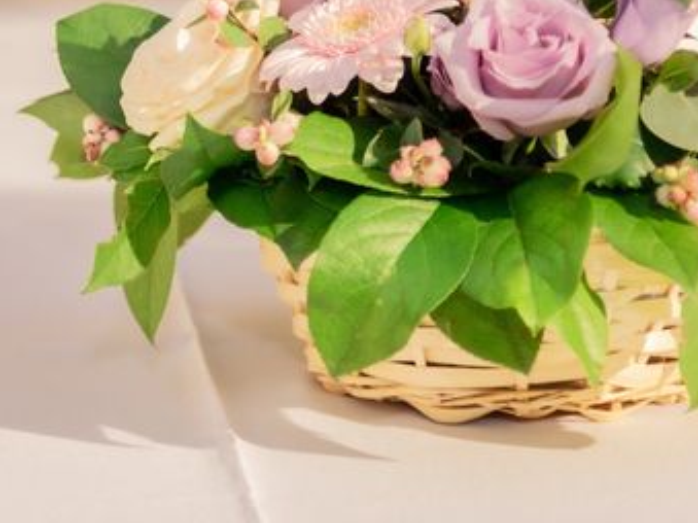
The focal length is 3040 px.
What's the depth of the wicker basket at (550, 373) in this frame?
around 1162 millimetres
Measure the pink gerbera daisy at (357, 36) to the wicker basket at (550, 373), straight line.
around 153 millimetres
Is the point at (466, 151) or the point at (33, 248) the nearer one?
the point at (466, 151)
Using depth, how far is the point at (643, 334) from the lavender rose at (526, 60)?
around 139 millimetres
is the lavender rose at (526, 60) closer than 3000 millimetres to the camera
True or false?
true
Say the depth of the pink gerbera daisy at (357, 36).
around 1130 millimetres
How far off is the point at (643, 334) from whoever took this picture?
around 1169 millimetres
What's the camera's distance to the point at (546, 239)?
around 1096 millimetres
